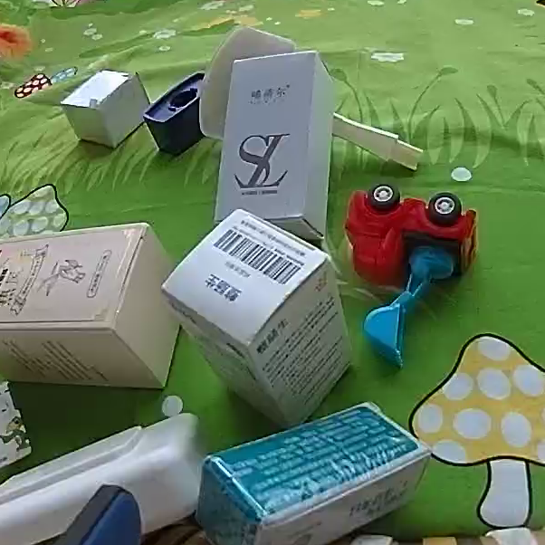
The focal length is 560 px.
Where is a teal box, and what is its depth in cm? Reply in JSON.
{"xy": [311, 487], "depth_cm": 14.6}
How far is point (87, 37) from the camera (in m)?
0.421
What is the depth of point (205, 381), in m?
0.228
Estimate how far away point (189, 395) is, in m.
0.226
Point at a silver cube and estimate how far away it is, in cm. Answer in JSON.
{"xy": [106, 107], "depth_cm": 30.1}
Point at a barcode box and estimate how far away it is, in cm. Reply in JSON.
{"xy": [266, 315], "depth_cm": 15.5}
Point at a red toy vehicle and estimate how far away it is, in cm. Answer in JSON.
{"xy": [409, 238], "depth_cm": 22.0}
